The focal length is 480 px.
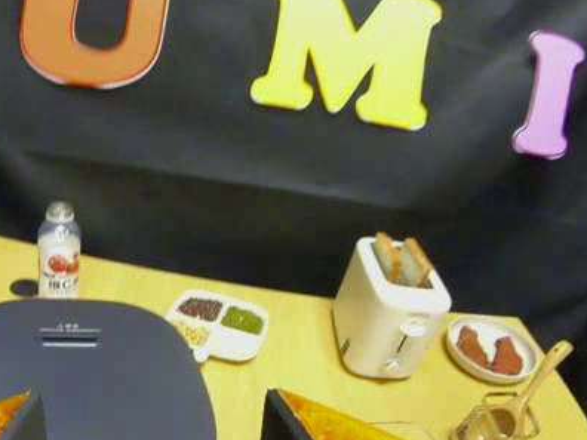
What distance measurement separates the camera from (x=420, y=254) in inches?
28.57

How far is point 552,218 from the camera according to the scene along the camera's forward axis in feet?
3.246

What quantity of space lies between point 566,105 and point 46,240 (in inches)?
40.56

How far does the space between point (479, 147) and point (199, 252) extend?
0.618m

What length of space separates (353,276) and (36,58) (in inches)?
28.26

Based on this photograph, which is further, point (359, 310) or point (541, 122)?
point (541, 122)

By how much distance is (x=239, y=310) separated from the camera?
2.512ft

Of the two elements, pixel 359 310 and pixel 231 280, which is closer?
pixel 359 310

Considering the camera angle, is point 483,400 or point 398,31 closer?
point 483,400

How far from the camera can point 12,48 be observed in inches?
28.27

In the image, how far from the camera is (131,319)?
1.307 feet

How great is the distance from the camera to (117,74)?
2.578ft

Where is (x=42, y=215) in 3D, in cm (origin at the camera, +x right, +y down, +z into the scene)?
(-48.9, -0.7, 83.4)

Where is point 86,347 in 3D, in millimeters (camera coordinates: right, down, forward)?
(-162, 120, 344)

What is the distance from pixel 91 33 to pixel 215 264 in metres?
0.567

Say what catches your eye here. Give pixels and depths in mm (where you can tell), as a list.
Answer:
- chopstick holder (488, 433): 480 mm
- rice cooker (73, 411): 277 mm
- wooden spoon (529, 380)

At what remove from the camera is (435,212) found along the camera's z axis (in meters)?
0.963

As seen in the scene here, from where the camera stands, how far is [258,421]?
0.540 meters
